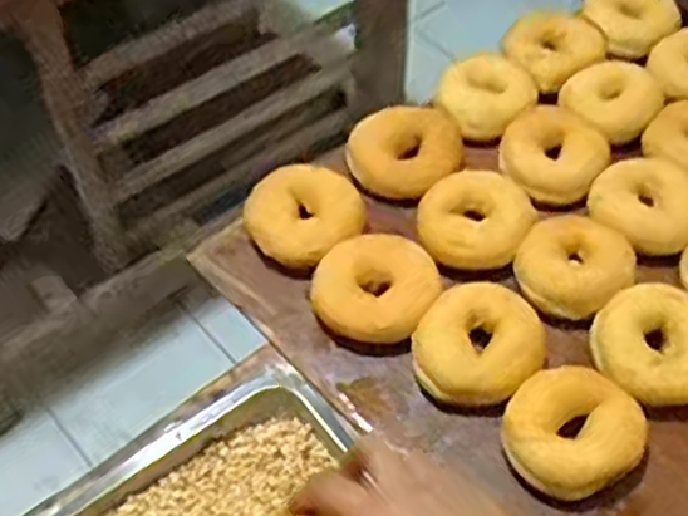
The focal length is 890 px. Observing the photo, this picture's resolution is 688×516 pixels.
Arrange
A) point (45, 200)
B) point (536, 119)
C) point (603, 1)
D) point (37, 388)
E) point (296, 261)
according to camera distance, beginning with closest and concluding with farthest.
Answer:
point (296, 261)
point (536, 119)
point (603, 1)
point (45, 200)
point (37, 388)

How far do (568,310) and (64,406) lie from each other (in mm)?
1141

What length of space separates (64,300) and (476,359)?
1.071 m

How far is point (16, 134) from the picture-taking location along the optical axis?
1313mm

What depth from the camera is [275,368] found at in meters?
0.699

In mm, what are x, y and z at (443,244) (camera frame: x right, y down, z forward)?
(86, -12, 763)

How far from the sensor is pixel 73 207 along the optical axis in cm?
146.8

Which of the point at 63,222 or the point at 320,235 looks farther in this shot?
the point at 63,222

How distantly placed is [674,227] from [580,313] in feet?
0.389

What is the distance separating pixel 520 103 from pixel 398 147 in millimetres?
131

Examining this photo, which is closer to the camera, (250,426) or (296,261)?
(250,426)

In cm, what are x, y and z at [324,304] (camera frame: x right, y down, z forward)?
(-1.5, 3.7, 71.4)

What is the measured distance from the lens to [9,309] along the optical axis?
4.965 feet

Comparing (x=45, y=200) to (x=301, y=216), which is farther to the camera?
(x=45, y=200)

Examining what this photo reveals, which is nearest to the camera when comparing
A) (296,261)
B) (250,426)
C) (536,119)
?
(250,426)

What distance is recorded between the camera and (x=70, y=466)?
61.68 inches

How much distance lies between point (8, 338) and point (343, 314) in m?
0.990

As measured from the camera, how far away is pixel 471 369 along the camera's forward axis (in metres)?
0.662

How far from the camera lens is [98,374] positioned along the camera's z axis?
1630mm

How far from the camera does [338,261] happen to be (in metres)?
0.720

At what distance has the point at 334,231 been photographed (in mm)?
767

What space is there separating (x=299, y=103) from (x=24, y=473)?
2.819 ft

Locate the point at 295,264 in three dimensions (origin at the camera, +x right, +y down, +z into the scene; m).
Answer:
(-0.040, 0.006, 0.754)
